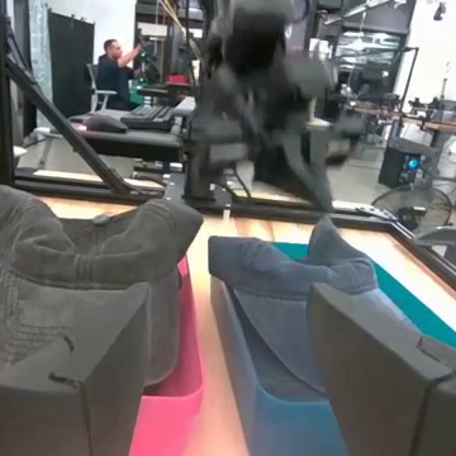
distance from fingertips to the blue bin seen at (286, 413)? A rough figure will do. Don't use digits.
seven inches

